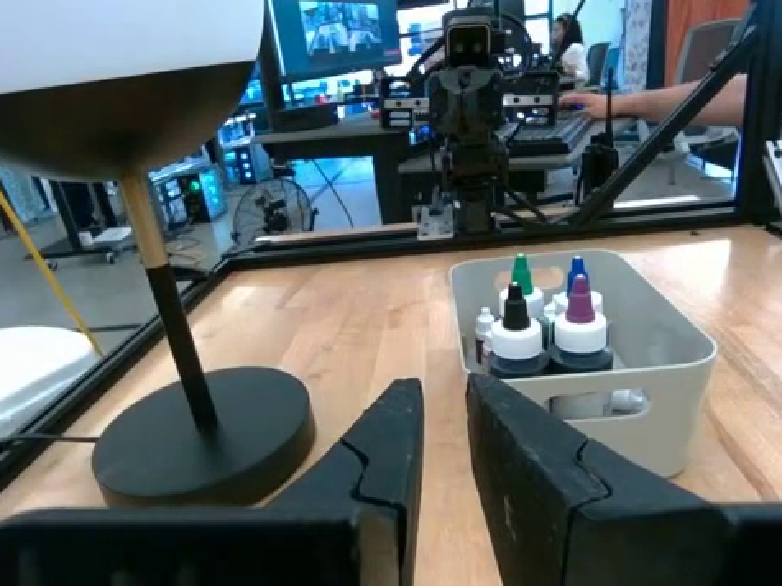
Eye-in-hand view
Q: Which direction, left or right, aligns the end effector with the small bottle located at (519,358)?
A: right
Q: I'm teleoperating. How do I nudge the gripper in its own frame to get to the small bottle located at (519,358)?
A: right: 5.9 cm, down: 7.5 cm and forward: 16.3 cm
